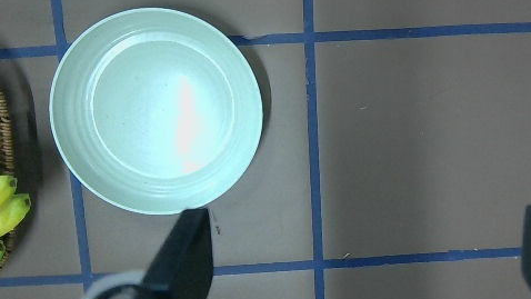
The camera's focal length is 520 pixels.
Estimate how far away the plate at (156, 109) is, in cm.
48.1
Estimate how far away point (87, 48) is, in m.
0.482
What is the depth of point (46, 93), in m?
0.504
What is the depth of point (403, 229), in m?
0.541
